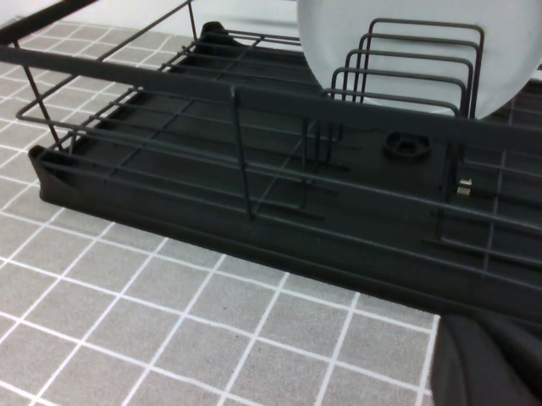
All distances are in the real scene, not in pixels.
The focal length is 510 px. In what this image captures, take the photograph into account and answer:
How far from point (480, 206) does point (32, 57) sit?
11.14 inches

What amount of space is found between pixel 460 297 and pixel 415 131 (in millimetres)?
88

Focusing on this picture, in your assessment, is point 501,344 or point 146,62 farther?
point 146,62

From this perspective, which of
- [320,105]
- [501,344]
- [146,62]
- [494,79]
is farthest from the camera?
[146,62]

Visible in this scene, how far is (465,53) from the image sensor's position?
301 millimetres

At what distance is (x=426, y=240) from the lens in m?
0.275

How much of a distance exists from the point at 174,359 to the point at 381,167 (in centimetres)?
17.4

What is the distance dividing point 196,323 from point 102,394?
0.176 feet

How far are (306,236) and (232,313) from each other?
0.059 meters

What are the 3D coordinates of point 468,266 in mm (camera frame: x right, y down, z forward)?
(94, 25, 244)

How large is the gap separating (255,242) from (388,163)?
106 millimetres

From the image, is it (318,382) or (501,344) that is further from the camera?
(318,382)

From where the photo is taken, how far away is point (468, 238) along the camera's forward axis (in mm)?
279

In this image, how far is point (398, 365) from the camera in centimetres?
23.7

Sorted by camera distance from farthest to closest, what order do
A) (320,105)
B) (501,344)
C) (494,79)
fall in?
1. (494,79)
2. (320,105)
3. (501,344)

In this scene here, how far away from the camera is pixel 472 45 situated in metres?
0.292

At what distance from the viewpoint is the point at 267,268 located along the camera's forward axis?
0.947ft

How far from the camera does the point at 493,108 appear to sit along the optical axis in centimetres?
30.8

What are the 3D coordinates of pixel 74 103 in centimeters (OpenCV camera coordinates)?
(-17.5, -9.8, 46.2)

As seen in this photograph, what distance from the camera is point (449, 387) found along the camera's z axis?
105 millimetres

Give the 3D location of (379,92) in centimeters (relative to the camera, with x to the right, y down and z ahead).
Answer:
(7.2, -7.9, 33.6)

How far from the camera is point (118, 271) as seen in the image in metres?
0.296

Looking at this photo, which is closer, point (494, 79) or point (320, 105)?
point (320, 105)
